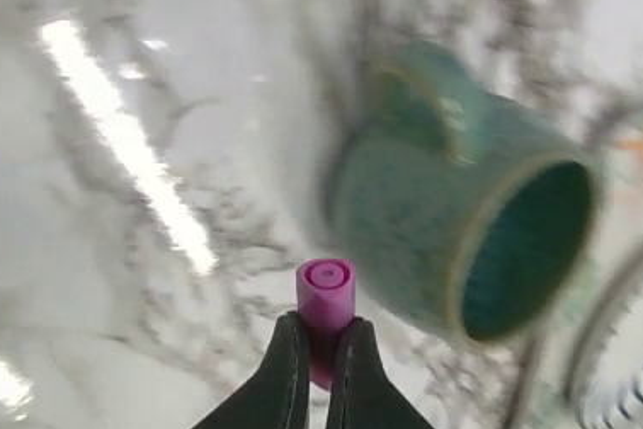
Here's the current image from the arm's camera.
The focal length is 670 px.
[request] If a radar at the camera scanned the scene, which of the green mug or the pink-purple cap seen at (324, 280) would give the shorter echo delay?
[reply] The pink-purple cap.
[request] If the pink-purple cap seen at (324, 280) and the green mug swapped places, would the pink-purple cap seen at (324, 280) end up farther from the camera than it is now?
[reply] Yes.
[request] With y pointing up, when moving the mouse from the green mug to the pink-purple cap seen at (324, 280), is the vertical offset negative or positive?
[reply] Negative.
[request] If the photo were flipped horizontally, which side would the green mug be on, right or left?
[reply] Left.
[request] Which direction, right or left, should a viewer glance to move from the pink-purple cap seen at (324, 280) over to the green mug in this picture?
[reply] Right.
